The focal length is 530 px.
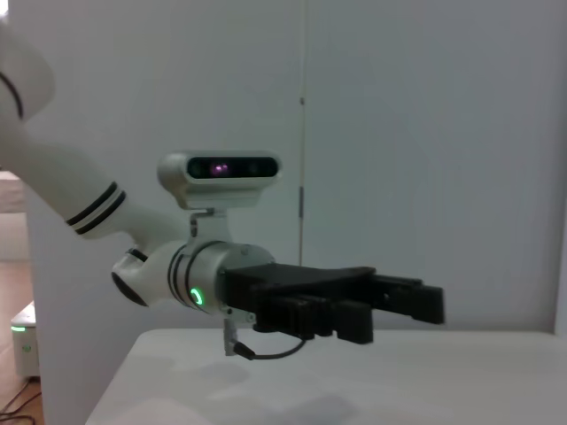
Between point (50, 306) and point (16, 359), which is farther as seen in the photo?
point (16, 359)

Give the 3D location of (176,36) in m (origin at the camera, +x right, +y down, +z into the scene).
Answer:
(-0.142, -0.224, 0.682)

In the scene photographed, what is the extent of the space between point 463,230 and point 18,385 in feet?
6.102

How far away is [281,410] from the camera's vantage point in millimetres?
538

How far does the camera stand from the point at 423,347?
2.355ft

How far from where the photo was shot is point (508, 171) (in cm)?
74.2

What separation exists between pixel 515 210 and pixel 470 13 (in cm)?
27.2

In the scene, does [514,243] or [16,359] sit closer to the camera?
[514,243]

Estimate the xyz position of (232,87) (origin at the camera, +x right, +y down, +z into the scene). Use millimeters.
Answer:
(-74, -165, 698)

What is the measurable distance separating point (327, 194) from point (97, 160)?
1.014 ft

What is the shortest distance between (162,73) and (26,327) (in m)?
1.638

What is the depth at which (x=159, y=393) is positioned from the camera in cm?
56.2

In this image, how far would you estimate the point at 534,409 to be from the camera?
0.567 metres

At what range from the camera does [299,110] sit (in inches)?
27.93

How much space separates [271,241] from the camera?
746 mm

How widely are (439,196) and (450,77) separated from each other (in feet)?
0.522

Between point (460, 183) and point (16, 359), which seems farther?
point (16, 359)

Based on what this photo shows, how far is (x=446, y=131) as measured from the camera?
2.386 ft

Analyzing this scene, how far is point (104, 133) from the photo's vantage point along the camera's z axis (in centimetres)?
70.3

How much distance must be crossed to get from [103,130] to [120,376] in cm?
31.3

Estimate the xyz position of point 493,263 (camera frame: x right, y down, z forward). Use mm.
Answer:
(291, 71, 771)
